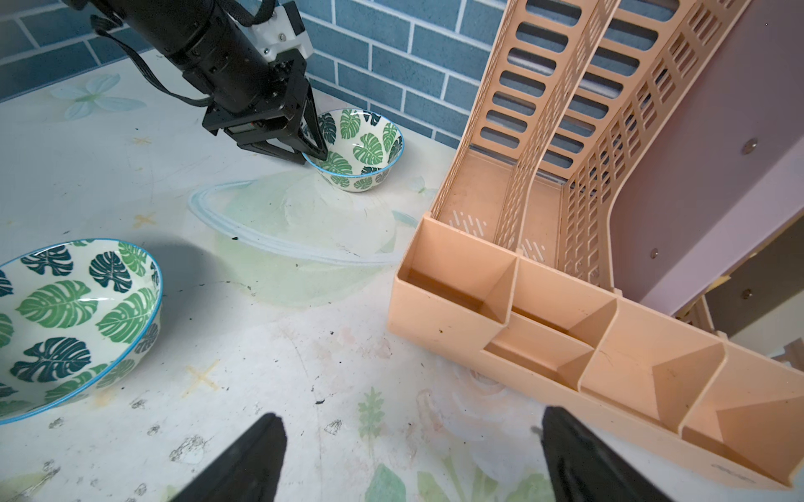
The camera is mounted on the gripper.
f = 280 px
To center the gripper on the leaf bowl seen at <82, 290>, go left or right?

left

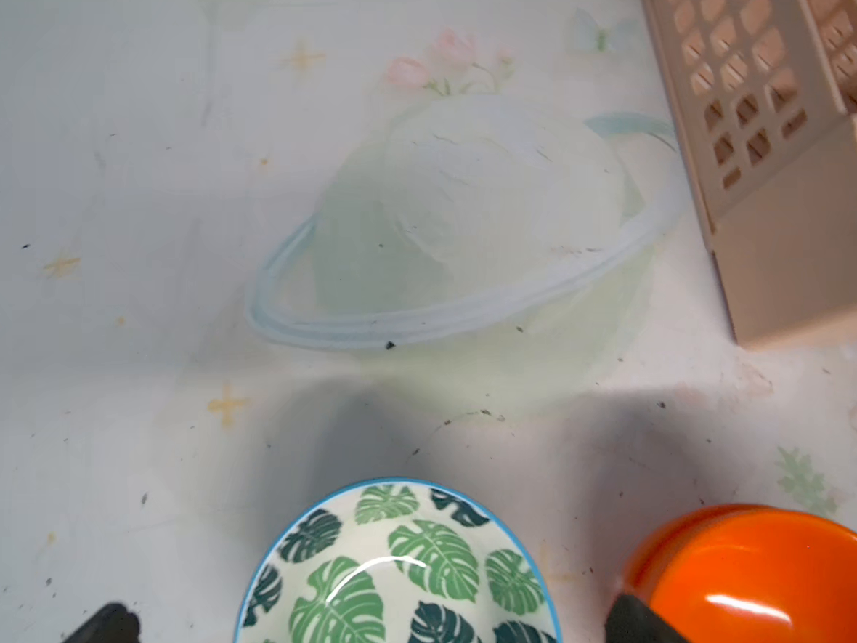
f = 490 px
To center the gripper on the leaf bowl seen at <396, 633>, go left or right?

right

